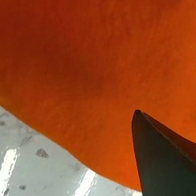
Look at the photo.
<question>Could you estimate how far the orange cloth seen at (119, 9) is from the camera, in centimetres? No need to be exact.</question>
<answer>16 centimetres.</answer>
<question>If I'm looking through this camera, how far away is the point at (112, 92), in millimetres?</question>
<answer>181 millimetres.</answer>
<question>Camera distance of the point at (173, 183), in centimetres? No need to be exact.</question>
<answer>10 centimetres.</answer>
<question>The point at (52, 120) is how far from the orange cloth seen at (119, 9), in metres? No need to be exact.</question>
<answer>0.07 metres.</answer>
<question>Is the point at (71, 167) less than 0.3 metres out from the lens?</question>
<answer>Yes.</answer>
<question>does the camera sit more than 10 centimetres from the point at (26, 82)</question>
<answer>Yes.</answer>
